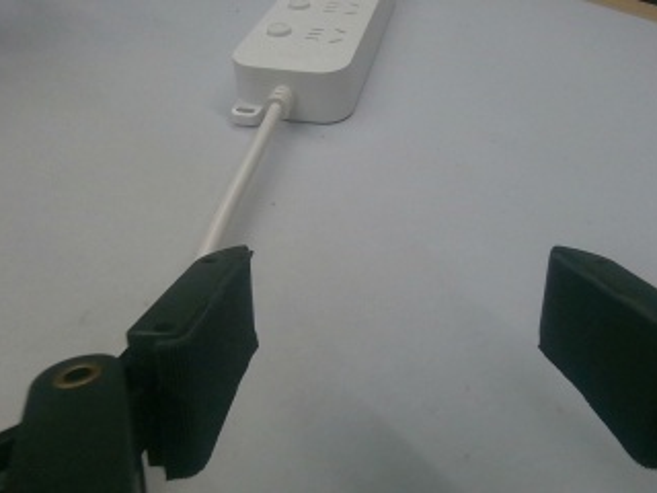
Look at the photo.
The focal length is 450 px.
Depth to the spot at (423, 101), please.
approx. 0.264 m
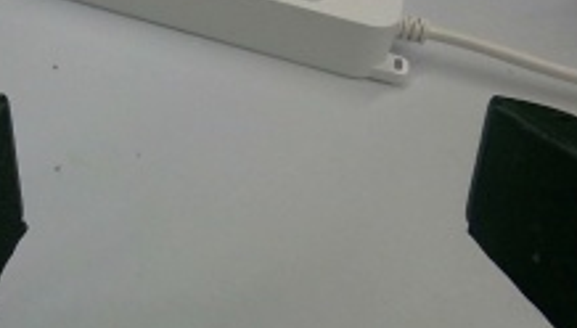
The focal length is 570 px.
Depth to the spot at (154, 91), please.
approx. 0.254 m
